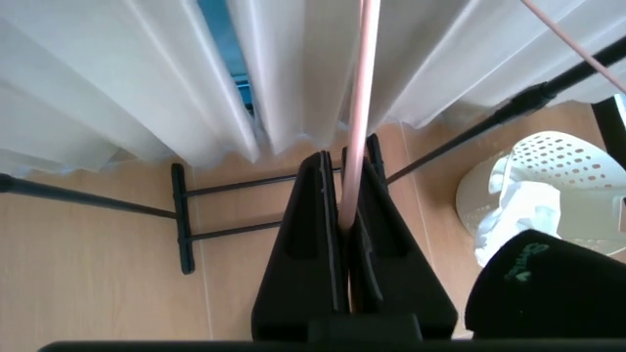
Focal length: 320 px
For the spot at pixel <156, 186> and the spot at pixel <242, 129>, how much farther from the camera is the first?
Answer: ~33.6 cm.
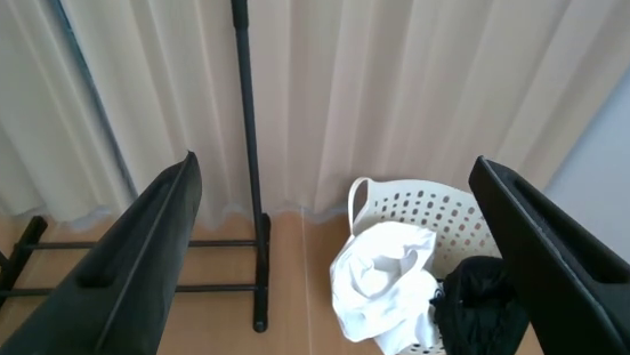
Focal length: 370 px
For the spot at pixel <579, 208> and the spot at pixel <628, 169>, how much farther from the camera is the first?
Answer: ~15.3 cm.
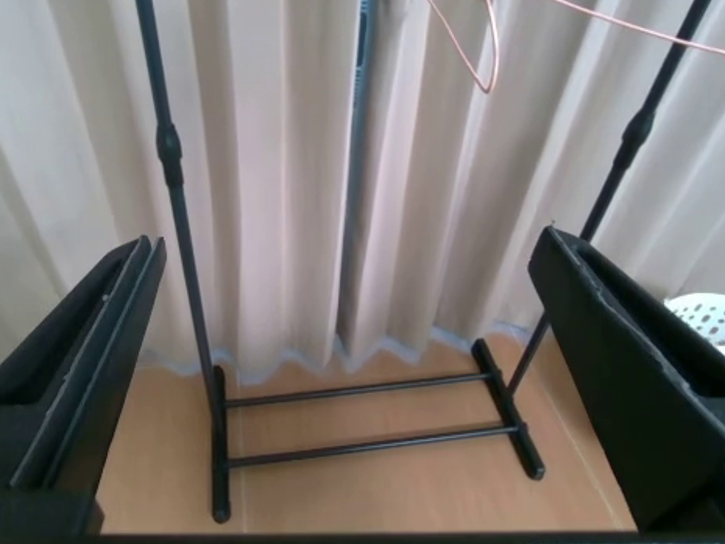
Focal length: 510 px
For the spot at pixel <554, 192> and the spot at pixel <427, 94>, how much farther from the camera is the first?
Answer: ~28.1 cm.
